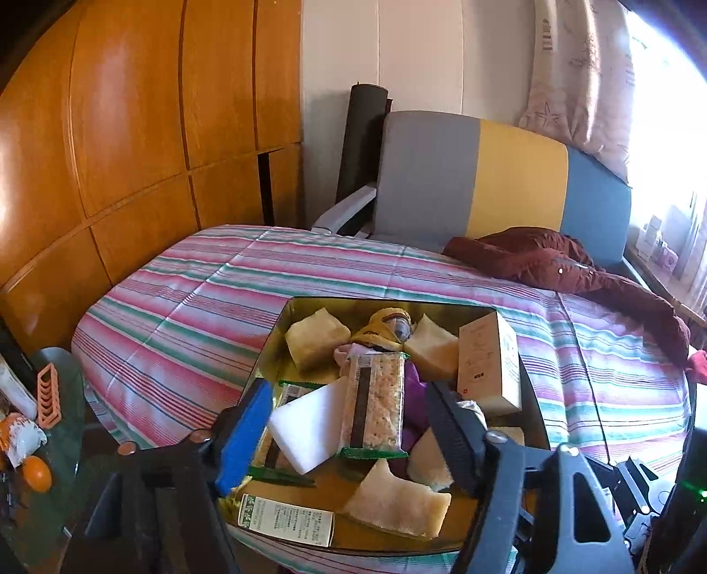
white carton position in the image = (x=486, y=366)
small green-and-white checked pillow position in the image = Small green-and-white checked pillow not visible
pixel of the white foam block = (x=304, y=434)
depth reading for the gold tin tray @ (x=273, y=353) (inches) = 11.7
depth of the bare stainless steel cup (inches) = Not in frame
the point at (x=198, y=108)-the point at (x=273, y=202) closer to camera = point at (x=198, y=108)
